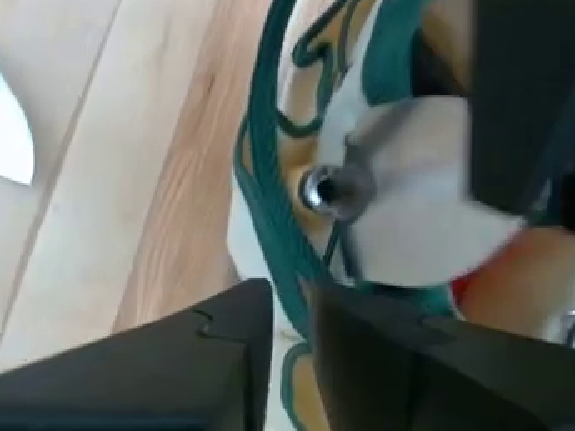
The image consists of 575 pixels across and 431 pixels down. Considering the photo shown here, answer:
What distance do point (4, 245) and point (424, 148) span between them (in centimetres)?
18.2

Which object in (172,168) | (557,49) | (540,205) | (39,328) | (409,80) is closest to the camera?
(557,49)

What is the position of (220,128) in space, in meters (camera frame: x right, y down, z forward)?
(-0.033, -0.043, 0.267)

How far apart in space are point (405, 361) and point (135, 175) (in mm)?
206

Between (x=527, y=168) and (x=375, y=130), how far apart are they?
5.7 centimetres

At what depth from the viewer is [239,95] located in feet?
0.891

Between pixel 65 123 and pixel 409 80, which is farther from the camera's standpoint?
pixel 65 123

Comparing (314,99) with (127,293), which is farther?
(127,293)

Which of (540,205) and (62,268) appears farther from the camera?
(62,268)

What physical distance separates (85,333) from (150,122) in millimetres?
102

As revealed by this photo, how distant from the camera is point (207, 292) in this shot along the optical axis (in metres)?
0.257

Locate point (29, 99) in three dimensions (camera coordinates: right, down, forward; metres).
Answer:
(-0.115, -0.052, 0.232)

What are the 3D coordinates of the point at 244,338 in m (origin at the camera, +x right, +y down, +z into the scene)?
(-0.005, 0.014, 0.064)

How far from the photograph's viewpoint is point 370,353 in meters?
0.073

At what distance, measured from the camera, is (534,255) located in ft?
0.638

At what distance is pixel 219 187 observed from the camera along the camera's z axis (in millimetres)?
264

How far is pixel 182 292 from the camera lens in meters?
0.252

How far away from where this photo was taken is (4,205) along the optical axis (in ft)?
0.738

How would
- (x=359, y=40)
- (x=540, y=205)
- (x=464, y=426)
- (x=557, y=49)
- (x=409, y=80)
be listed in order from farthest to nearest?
(x=359, y=40) → (x=409, y=80) → (x=540, y=205) → (x=557, y=49) → (x=464, y=426)

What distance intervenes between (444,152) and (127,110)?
16.8 centimetres

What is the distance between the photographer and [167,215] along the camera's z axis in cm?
25.3

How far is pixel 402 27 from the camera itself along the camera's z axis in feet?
0.495

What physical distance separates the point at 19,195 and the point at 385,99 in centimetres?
16.5
